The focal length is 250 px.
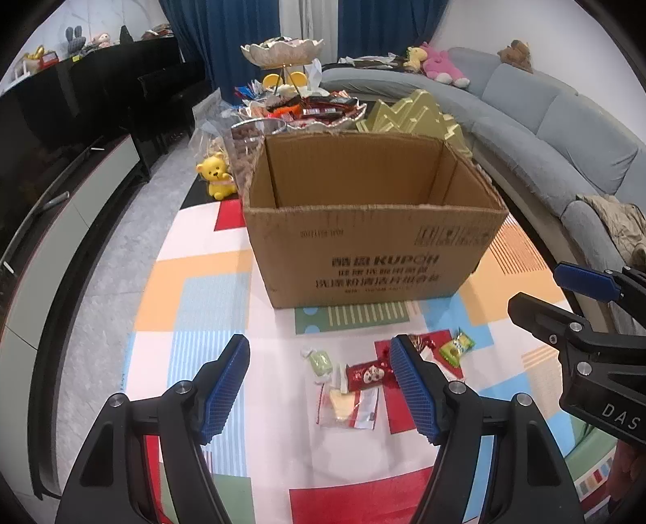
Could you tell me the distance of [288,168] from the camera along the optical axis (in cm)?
29.5

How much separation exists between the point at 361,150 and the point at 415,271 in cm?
15.9

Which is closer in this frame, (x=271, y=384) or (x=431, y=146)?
(x=271, y=384)

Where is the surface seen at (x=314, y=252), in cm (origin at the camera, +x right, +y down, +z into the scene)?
(-0.7, -0.8, 20.8)

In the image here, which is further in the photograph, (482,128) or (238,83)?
(238,83)

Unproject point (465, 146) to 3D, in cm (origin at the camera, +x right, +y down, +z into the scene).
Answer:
(25.6, -21.1, 36.3)

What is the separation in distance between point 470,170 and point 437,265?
0.119 meters

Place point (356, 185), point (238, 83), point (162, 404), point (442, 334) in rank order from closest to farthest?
1. point (162, 404)
2. point (442, 334)
3. point (356, 185)
4. point (238, 83)

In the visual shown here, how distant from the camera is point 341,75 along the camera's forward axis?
1.462m

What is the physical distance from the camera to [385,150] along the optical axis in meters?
0.281

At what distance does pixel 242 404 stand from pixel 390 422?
0.151m

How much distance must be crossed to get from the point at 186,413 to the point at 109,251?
1.384 metres

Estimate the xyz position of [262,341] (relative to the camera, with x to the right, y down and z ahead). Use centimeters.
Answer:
(-6.7, 8.9, 26.4)

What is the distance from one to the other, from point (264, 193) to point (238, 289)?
131 mm

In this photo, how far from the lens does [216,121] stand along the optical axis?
44.8 centimetres

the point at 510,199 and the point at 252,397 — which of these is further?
the point at 510,199

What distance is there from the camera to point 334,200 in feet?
1.113

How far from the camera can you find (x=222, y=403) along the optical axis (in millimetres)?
75

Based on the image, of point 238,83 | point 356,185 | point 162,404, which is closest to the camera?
point 162,404

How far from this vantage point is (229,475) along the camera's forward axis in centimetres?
16.4

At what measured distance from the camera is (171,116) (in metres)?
1.416

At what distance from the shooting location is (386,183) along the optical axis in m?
0.320

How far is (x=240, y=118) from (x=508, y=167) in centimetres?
110.2
